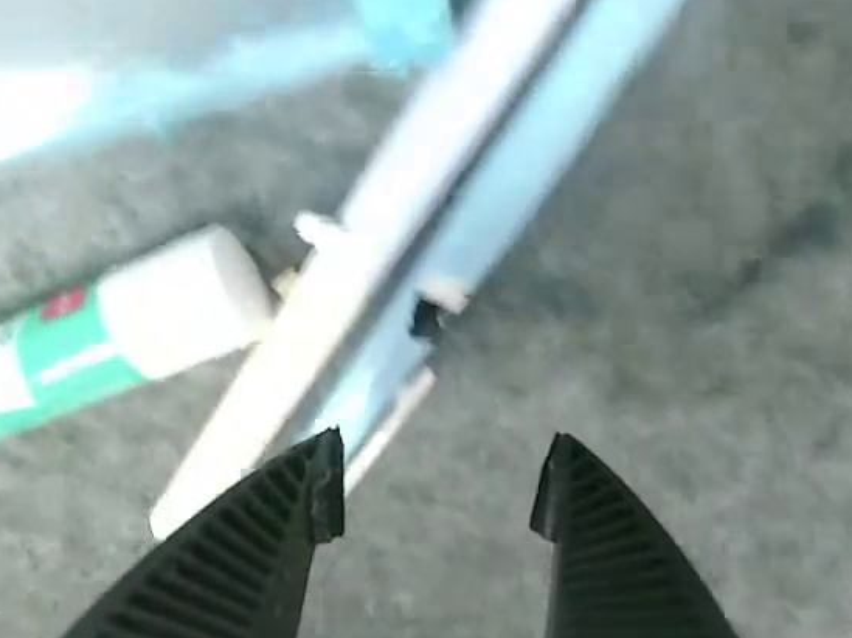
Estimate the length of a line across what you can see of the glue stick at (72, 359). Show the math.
Physical span ≈ 2.1 cm
Endpoints: (48, 296), (90, 404)
Span in the image = √((90 - 48)² + (404 - 296)²) = 116 px
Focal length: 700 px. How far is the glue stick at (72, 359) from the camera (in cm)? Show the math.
Distance from the camera = focal length × physical span / span in the image = 700 × 2.1 / 116 = 12.7 cm
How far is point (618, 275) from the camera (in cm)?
13.0
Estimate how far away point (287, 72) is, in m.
0.116
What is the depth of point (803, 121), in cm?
11.6
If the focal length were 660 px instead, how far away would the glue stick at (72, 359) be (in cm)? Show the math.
Distance from the camera = focal length × physical span / span in the image = 660 × 2.1 / 116 = 11.9 cm
